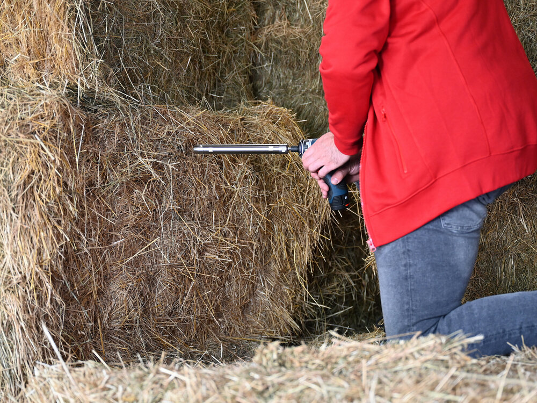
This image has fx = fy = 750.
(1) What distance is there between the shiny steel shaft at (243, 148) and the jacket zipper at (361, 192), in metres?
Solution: 0.68 meters
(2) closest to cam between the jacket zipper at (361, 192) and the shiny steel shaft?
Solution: the jacket zipper
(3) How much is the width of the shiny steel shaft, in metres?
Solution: 0.03 meters
